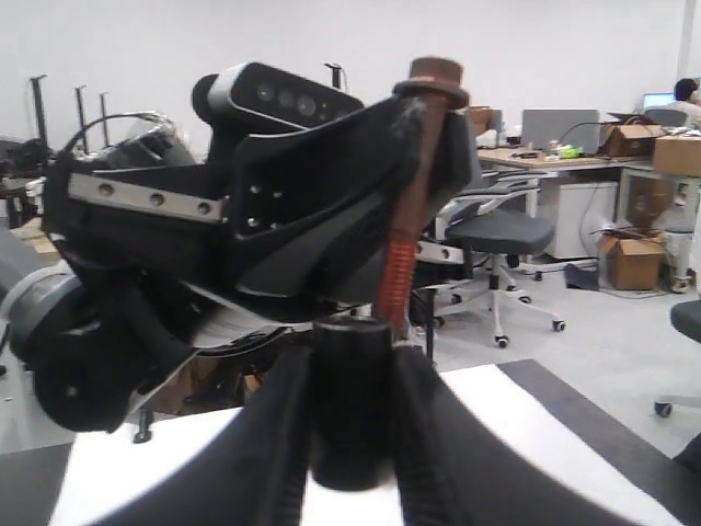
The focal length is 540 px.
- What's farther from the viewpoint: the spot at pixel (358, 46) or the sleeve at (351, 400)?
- The spot at pixel (358, 46).
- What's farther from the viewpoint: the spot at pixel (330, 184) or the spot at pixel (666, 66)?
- The spot at pixel (666, 66).
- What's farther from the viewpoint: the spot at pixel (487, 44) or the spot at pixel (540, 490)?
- The spot at pixel (487, 44).
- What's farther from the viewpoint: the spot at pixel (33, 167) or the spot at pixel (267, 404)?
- The spot at pixel (33, 167).
